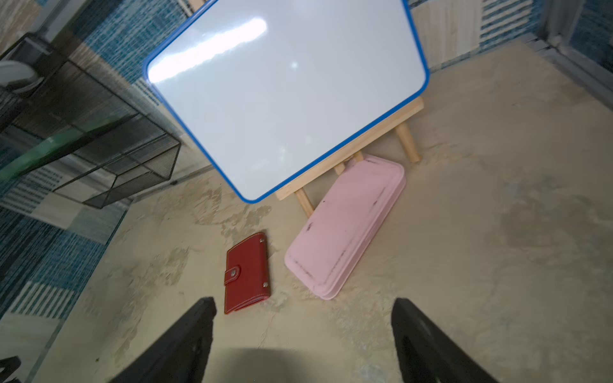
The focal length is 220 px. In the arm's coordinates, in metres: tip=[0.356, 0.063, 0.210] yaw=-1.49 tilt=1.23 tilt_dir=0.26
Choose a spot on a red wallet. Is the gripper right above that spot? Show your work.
Red wallet: pixel (245, 280)
Where the gripper would land: (388, 361)
Offset right in the picture ≈ -0.191 m
Offset up in the picture ≈ 0.102 m
Picture right, in the arm's axes = (cos(yaw), sin(yaw)) = (cos(-1.49), sin(-1.49)) = (0.081, -0.997)
Picture up, in the arm's axes = (-sin(yaw), cos(yaw)) = (0.997, 0.081)
Move = offset right * picture right + offset up * picture up = -0.191 * (0.081, -0.997) + 0.102 * (0.997, 0.081) = (0.086, 0.199) m
Target = tip + move = (0.356, 0.063) + (0.086, 0.199) = (0.442, 0.262) m
Length of the move = sqrt(0.086^2 + 0.199^2) = 0.217 m
Lined up (within 0.02 m)? 0.217 >= 0.02, so no
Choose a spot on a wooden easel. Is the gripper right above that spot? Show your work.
Wooden easel: pixel (350, 152)
Where the gripper would land: (388, 361)
Offset right in the picture ≈ 0.017 m (as if seen from straight overhead; perspective puts the point's pixel left of the landing spot)
Offset up in the picture ≈ 0.203 m
Picture right, in the arm's axes = (cos(yaw), sin(yaw)) = (cos(-1.49), sin(-1.49)) = (0.081, -0.997)
Picture up, in the arm's axes = (-sin(yaw), cos(yaw)) = (0.997, 0.081)
Move = offset right * picture right + offset up * picture up = 0.017 * (0.081, -0.997) + 0.203 * (0.997, 0.081) = (0.204, -0.001) m
Target = tip + move = (0.356, 0.063) + (0.204, -0.001) = (0.560, 0.062) m
Length of the move = sqrt(0.204^2 + (-0.001)^2) = 0.204 m
Lined up (within 0.02 m)? 0.204 >= 0.02, so no
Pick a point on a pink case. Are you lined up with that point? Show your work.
Pink case: pixel (324, 253)
Where the gripper would land: (388, 361)
Offset right in the picture ≈ -0.049 m
Offset up in the picture ≈ 0.107 m
Picture right, in the arm's axes = (cos(yaw), sin(yaw)) = (cos(-1.49), sin(-1.49)) = (0.081, -0.997)
Picture up, in the arm's axes = (-sin(yaw), cos(yaw)) = (0.997, 0.081)
Move = offset right * picture right + offset up * picture up = -0.049 * (0.081, -0.997) + 0.107 * (0.997, 0.081) = (0.103, 0.058) m
Target = tip + move = (0.356, 0.063) + (0.103, 0.058) = (0.459, 0.121) m
Length of the move = sqrt(0.103^2 + 0.058^2) = 0.118 m
Lined up (within 0.02 m)? 0.118 >= 0.02, so no
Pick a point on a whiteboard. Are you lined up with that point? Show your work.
Whiteboard: pixel (275, 77)
Where the gripper would land: (388, 361)
Offset right in the picture ≈ -0.036 m
Offset up in the picture ≈ 0.246 m
Picture right, in the arm's axes = (cos(yaw), sin(yaw)) = (cos(-1.49), sin(-1.49)) = (0.081, -0.997)
Picture up, in the arm's axes = (-sin(yaw), cos(yaw)) = (0.997, 0.081)
Move = offset right * picture right + offset up * picture up = -0.036 * (0.081, -0.997) + 0.246 * (0.997, 0.081) = (0.242, 0.056) m
Target = tip + move = (0.356, 0.063) + (0.242, 0.056) = (0.598, 0.119) m
Length of the move = sqrt(0.242^2 + 0.056^2) = 0.248 m
Lined up (within 0.02 m)? 0.248 >= 0.02, so no
